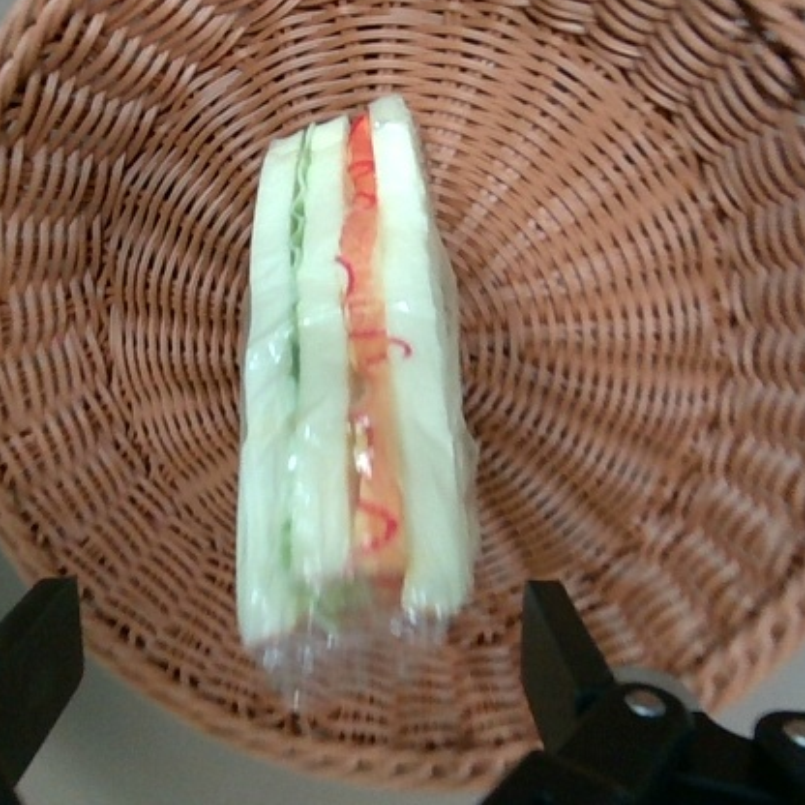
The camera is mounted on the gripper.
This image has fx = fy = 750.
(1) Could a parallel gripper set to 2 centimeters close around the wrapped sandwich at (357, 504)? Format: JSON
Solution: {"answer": false}
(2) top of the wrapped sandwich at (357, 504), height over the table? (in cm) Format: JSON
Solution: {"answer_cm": 12.8}
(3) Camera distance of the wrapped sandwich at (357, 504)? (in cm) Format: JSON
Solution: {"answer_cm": 16.2}
